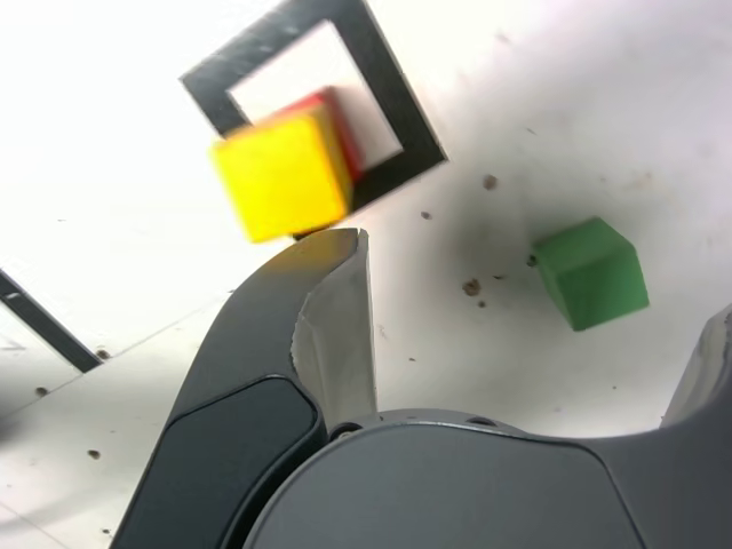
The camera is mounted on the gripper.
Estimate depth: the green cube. The camera is 220 millimetres from the green cube.
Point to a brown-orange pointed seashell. The camera can't see the brown-orange pointed seashell from here.
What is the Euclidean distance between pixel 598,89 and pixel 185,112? Best guess: 210 millimetres.
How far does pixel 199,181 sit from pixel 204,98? Straight line: 44 millimetres.
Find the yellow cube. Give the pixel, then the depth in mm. 283,174, 161 millimetres
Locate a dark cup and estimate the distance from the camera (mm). I'd need a view that shows the dark cup, and this one doesn't.
